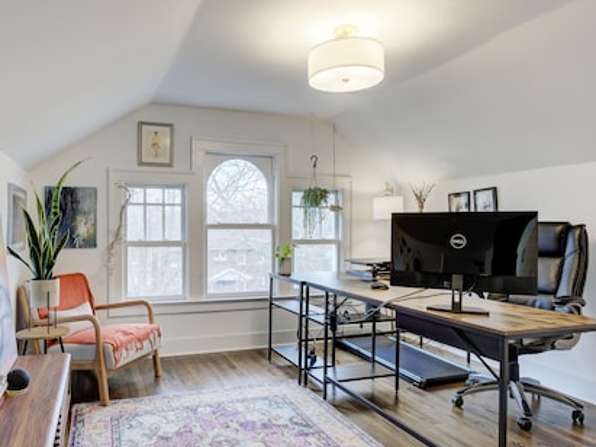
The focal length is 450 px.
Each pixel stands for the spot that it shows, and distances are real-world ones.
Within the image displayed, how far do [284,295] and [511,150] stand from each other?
2.45 metres

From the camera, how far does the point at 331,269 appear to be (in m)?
5.03

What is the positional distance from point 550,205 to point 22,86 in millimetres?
3702

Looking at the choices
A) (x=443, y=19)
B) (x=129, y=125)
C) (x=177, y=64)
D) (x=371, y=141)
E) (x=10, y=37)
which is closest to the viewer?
(x=10, y=37)

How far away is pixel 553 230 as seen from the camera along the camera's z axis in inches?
132

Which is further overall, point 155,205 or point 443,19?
point 155,205

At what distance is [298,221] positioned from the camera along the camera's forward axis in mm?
4855

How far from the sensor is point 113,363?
3.00m

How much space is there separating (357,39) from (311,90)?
1448 millimetres

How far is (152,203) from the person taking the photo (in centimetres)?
421

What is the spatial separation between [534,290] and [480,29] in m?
1.54

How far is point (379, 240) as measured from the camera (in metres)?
5.22

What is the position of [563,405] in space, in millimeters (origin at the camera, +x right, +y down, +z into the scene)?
(1834, 1274, 3353)

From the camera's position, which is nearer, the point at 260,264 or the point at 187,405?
the point at 187,405

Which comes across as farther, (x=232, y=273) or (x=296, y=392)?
(x=232, y=273)

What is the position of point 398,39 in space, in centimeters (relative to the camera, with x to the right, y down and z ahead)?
(60, -113, 288)

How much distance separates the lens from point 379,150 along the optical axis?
491 cm

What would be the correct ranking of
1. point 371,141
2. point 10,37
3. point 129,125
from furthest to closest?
point 371,141 → point 129,125 → point 10,37

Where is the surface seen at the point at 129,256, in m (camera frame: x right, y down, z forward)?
(-1.59, 0.31, 4.11)

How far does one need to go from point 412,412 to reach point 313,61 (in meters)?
2.33

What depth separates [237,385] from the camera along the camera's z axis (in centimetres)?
343

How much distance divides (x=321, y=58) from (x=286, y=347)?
285cm

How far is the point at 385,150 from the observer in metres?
4.84
